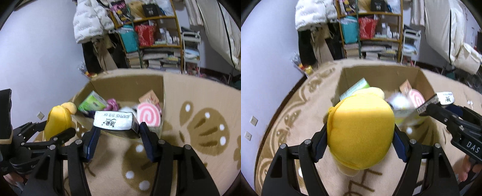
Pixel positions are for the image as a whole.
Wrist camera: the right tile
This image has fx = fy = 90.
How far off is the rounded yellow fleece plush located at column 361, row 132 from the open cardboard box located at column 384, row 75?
Close to 23 cm.
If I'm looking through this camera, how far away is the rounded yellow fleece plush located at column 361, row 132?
That's 9 cm.
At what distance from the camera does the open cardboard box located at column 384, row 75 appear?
28 cm.
